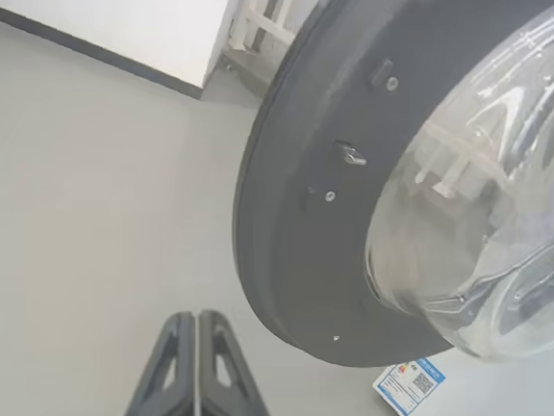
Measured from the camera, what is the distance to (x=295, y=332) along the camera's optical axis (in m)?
0.361

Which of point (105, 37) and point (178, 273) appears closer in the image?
point (178, 273)

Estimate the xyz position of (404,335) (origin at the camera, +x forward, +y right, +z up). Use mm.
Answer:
(431, 112, -115)

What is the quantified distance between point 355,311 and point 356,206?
0.347 feet

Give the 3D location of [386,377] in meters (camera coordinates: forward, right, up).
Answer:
(0.745, 0.169, -0.265)

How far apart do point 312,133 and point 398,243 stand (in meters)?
0.109

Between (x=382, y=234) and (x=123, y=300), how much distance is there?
0.513 m

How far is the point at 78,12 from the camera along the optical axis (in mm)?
1335

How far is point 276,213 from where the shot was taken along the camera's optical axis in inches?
11.49

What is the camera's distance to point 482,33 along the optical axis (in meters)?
0.274

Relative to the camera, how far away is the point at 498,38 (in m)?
0.278

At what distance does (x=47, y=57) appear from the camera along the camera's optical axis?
4.453ft

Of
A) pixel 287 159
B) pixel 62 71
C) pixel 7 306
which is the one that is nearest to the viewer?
pixel 287 159

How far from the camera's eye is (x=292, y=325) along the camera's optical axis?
354mm

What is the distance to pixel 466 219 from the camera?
0.306 meters

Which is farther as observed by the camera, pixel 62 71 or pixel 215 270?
pixel 62 71

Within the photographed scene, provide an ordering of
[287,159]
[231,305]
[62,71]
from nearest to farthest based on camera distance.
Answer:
[287,159] → [231,305] → [62,71]

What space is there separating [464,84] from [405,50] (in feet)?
0.164

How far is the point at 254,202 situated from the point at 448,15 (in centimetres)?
14.5

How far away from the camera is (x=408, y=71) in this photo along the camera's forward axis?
269 mm

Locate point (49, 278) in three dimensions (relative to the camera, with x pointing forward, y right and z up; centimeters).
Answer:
(68.8, -35.5, -11.1)

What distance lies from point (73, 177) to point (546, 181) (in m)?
0.861

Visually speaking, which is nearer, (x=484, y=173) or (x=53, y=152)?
(x=484, y=173)
